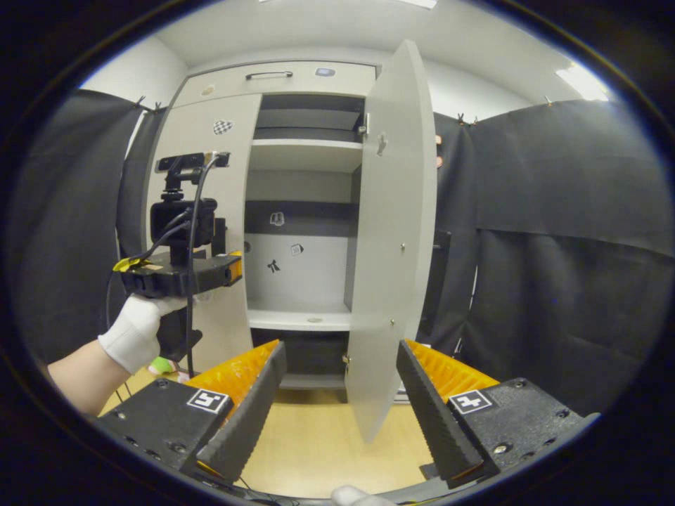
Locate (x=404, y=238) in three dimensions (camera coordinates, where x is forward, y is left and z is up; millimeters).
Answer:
(225, -69, 17)

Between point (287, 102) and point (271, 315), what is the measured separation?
61.2cm

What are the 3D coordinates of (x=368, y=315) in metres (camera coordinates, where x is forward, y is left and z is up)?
(0.355, -0.050, -0.117)

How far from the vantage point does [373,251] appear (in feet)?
1.11

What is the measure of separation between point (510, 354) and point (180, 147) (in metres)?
1.50

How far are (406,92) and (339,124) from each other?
46.4cm

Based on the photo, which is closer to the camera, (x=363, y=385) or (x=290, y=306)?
(x=363, y=385)

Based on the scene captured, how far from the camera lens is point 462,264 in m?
1.04

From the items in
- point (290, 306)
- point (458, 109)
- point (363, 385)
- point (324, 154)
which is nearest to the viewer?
point (363, 385)

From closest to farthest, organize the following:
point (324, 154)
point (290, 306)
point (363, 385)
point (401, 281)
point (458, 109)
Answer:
1. point (401, 281)
2. point (363, 385)
3. point (324, 154)
4. point (290, 306)
5. point (458, 109)

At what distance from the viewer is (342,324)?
0.52 m

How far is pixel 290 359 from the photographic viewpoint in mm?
662

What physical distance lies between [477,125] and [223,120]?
1265 millimetres

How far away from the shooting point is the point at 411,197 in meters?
0.21

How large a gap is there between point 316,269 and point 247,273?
24.2 cm

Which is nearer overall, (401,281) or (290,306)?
(401,281)

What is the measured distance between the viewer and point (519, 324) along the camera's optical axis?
74.5cm

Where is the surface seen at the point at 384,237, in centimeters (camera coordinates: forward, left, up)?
(29.3, -6.2, 2.4)

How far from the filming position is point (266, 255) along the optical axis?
727mm

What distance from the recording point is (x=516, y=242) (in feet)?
2.61

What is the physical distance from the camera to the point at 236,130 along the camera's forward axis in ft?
1.19

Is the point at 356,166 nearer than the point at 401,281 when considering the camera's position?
No

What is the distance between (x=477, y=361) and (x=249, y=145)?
4.810ft
